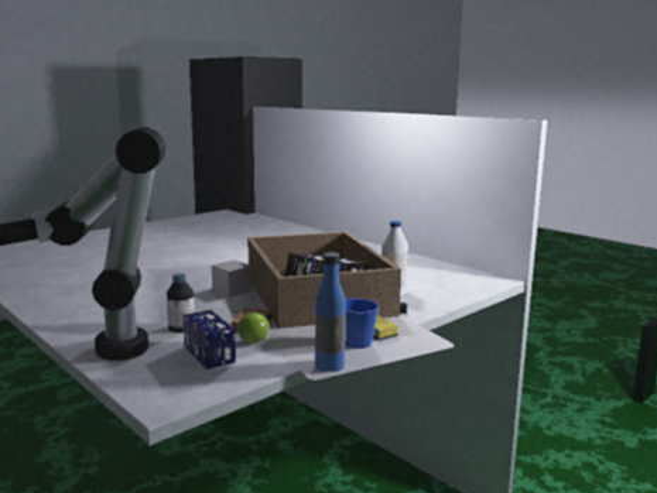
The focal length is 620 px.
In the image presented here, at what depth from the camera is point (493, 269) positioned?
1859 millimetres

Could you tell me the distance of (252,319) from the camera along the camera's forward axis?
1.324m

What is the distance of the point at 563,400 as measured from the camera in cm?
271.8

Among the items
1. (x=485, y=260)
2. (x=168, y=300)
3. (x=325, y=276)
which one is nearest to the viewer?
(x=325, y=276)

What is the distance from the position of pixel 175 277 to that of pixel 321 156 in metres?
1.068

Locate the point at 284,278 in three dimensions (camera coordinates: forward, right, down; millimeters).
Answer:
(1403, -99, 73)

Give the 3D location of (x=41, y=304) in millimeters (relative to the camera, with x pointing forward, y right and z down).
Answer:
(1560, -730, 148)

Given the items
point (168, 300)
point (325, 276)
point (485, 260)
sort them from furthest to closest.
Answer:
1. point (485, 260)
2. point (168, 300)
3. point (325, 276)

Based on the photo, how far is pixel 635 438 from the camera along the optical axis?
2440mm

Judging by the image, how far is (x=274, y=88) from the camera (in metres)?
2.622

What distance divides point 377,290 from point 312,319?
0.558 ft

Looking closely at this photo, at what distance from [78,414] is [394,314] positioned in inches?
64.68

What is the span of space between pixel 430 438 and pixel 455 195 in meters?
0.852

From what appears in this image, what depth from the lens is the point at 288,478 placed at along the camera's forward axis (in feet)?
7.054

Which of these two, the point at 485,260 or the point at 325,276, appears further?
the point at 485,260

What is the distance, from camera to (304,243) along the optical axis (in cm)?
181.0

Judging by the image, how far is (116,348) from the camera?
1.241m

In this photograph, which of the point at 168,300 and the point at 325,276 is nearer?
the point at 325,276

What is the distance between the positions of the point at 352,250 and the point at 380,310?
321mm

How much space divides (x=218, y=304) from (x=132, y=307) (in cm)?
33.8

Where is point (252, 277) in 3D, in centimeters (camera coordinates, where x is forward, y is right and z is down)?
(173.3, -21.3, 8.7)

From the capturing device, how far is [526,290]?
1.793 meters
